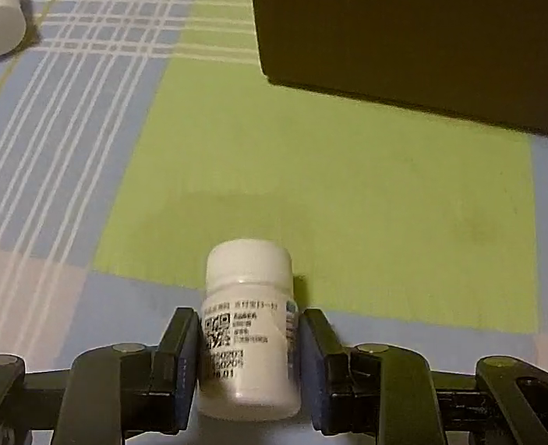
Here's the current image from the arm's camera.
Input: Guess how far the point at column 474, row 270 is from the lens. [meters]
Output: Depth: 0.183 meters.
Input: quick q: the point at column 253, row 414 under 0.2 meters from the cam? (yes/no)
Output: Yes.
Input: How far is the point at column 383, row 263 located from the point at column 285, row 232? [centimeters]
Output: That's roughly 3.4 centimeters.
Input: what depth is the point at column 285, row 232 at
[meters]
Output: Maybe 0.194 meters.
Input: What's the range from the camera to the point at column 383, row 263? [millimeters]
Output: I'd estimate 186 millimeters.
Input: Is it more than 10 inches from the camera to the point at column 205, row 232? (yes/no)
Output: No.
